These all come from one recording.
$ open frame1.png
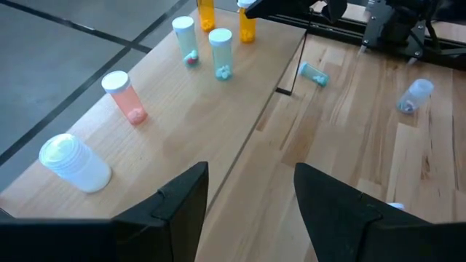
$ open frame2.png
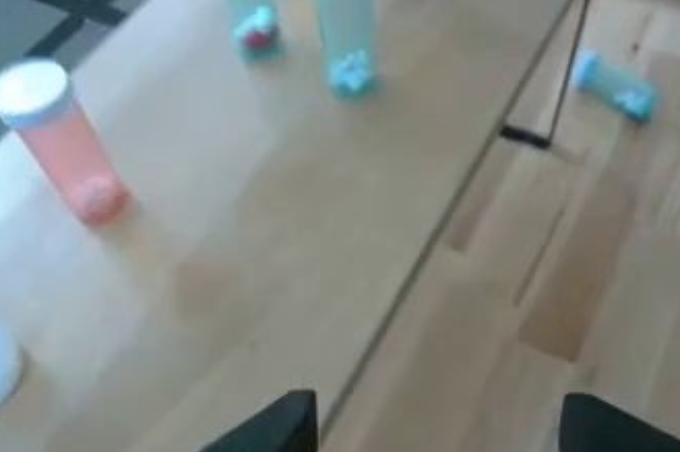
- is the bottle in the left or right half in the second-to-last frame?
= left
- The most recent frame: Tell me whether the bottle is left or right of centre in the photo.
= left
